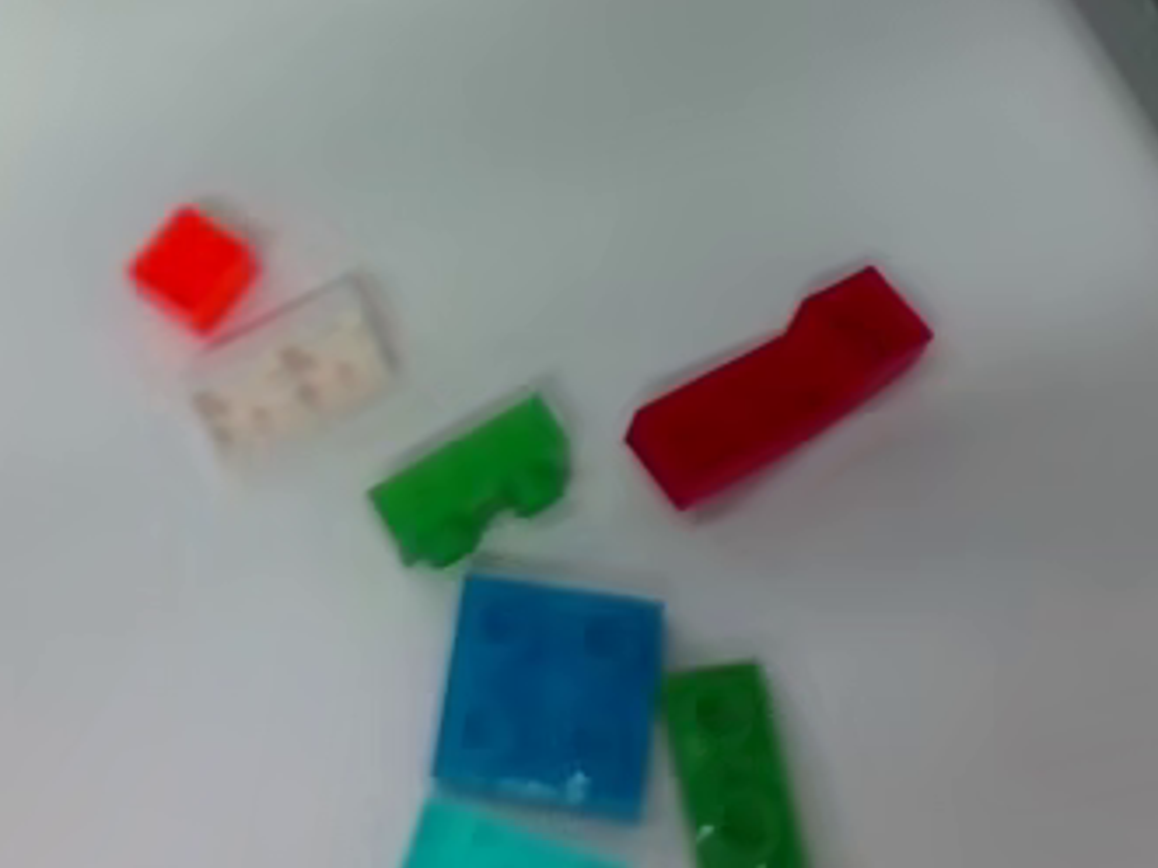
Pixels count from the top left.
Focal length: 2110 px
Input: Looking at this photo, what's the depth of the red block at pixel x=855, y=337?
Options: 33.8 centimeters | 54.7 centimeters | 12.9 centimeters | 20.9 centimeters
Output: 33.8 centimeters
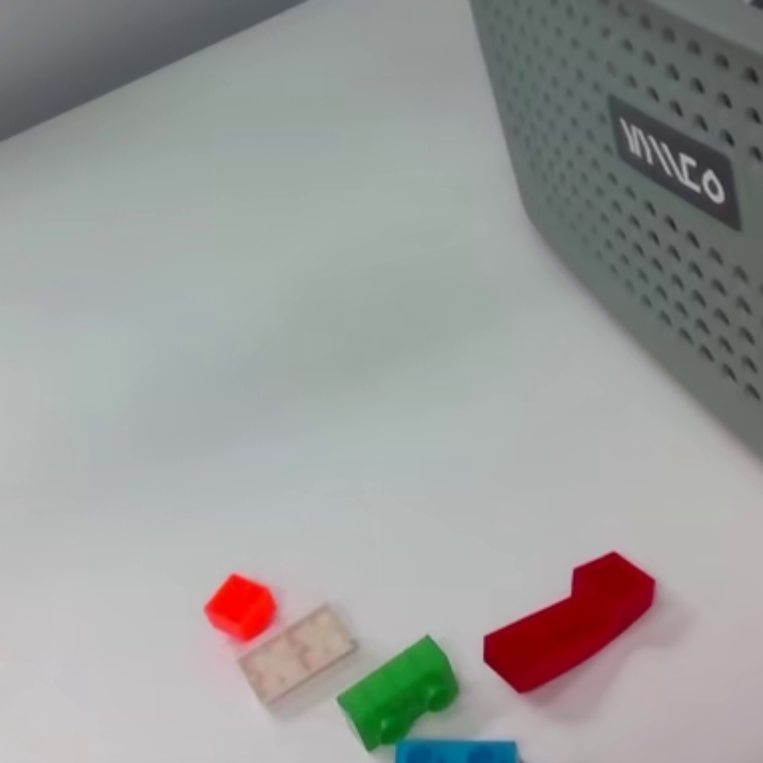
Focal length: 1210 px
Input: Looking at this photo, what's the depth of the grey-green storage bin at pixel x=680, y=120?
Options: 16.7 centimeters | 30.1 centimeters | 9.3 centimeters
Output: 30.1 centimeters
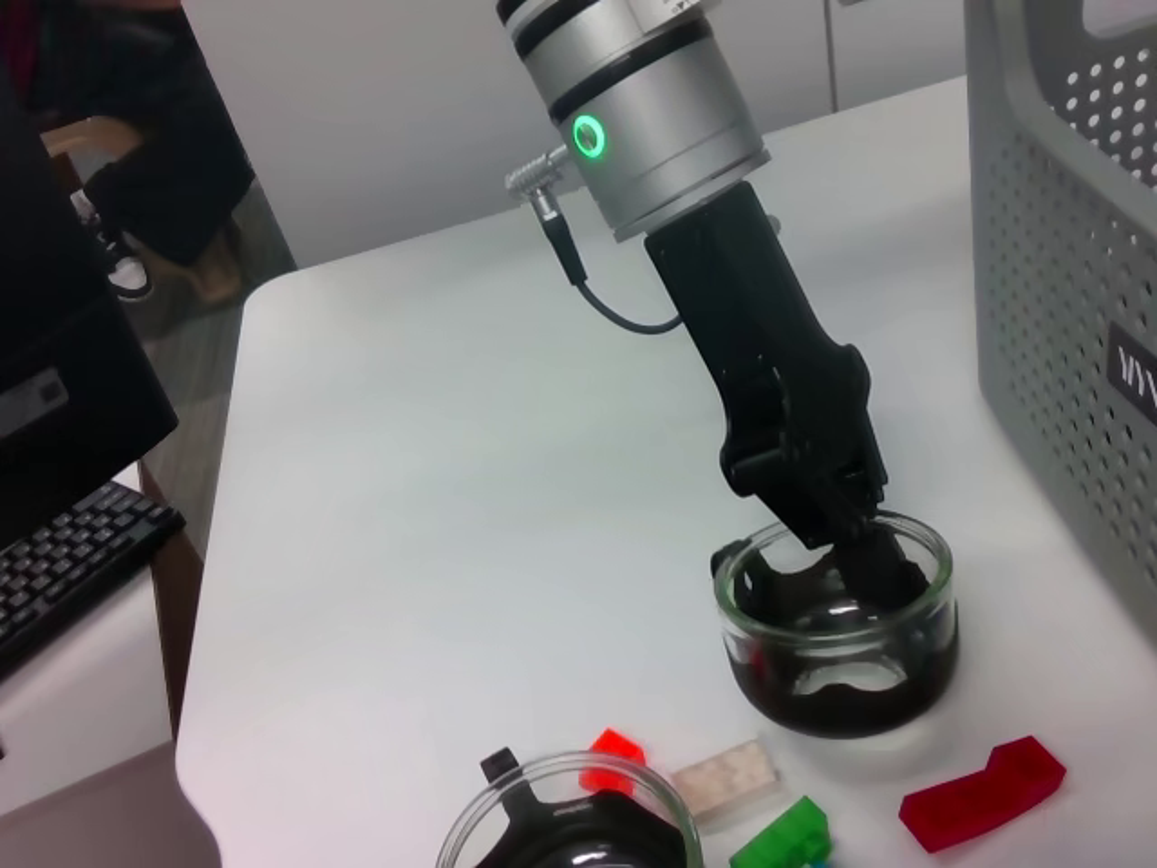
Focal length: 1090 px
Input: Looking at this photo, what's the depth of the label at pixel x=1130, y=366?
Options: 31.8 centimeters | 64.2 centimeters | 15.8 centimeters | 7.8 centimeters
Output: 31.8 centimeters
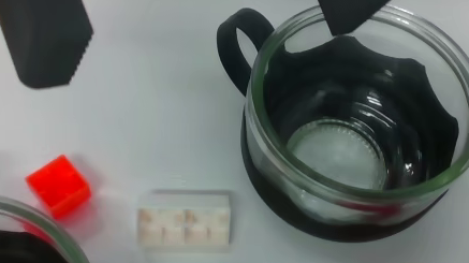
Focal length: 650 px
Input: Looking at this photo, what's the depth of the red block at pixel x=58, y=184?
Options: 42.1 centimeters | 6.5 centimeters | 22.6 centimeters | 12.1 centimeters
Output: 22.6 centimeters
